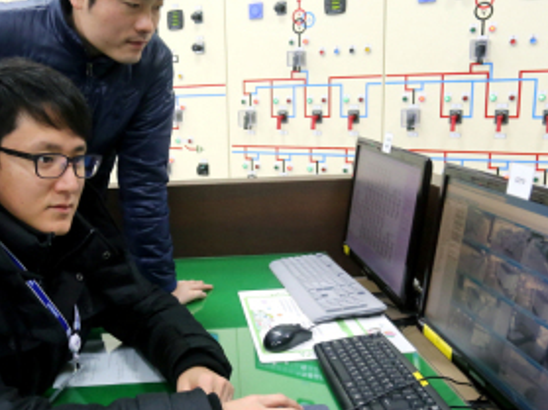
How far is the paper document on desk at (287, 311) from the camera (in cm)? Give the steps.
Edges: (239, 292), (414, 351)
True size ≈ 41.0 cm
Apparent size = √((414 − 239)² + (351 − 292)²) = 185 px
Focal length ≈ 590 px
Depth = focal length × true size / apparent size = 590 × 41.0 / 185 = 130.8 cm
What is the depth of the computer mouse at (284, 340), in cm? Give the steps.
Edges: (262, 342), (311, 330)
True size ≈ 10.3 cm
Apparent size = √((311 − 262)² + (342 − 330)²) = 50 px
Depth = focal length × true size / apparent size = 590 × 10.3 / 50 = 121.5 cm
